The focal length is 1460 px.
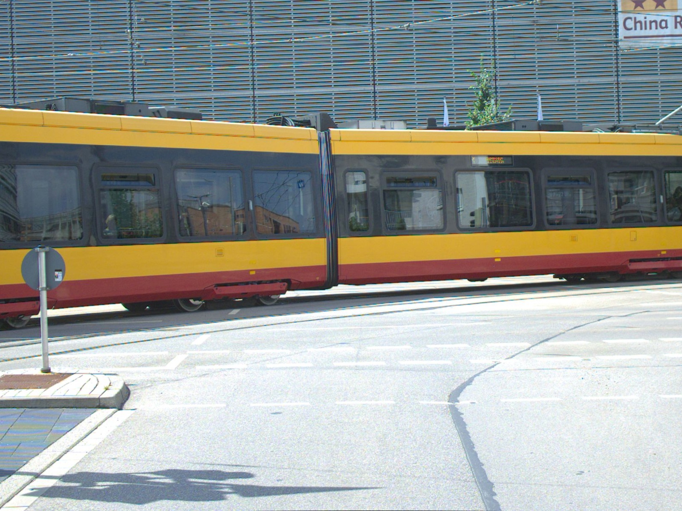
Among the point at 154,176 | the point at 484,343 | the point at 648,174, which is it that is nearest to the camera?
the point at 484,343

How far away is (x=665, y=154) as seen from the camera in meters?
32.5

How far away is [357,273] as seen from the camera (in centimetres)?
2836

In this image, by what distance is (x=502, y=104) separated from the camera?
2207 inches

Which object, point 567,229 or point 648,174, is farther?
point 648,174

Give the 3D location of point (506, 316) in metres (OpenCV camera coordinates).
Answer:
(2.45, 0.90, 21.64)

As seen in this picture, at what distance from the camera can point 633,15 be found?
63.8 metres

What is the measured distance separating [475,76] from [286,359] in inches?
1951

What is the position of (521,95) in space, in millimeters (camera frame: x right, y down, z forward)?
(7962, -7023, 64295)

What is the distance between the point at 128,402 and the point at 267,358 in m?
4.19

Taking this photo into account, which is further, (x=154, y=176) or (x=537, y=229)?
(x=537, y=229)

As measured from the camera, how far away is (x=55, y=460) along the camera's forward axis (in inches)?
370

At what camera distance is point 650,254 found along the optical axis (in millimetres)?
32182

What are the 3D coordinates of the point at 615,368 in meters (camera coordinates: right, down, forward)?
(2.74, 1.12, 14.57)

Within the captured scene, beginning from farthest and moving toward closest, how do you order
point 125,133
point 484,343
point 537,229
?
point 537,229, point 125,133, point 484,343

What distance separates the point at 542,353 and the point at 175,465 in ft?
25.6

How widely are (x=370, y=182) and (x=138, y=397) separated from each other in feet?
53.1

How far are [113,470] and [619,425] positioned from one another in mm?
3891

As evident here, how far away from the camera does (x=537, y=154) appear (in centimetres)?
3064

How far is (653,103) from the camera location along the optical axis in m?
63.9

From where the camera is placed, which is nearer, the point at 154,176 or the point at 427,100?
the point at 154,176

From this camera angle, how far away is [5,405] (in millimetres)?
11658

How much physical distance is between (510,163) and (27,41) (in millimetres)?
40039
